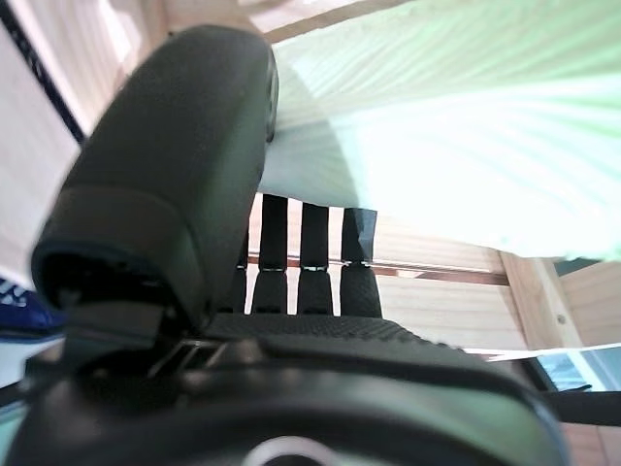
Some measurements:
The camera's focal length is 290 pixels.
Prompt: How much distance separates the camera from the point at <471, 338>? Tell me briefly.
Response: From where the picture was taken, the point at <471, 338> is about 10.7 inches away.

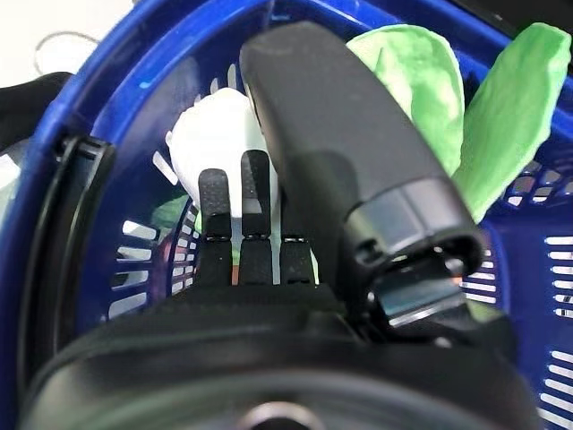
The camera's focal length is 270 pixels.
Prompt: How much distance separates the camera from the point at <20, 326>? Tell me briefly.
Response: From where the picture was taken, the point at <20, 326> is about 3.9 inches away.

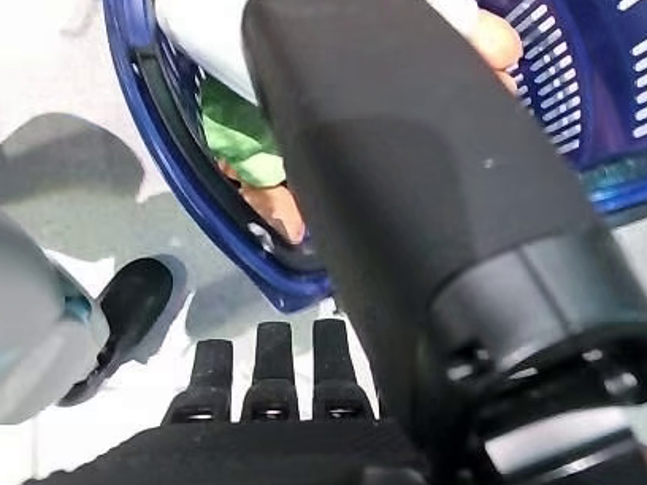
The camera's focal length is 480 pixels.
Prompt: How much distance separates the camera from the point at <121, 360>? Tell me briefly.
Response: From where the picture was taken, the point at <121, 360> is about 22.0 inches away.

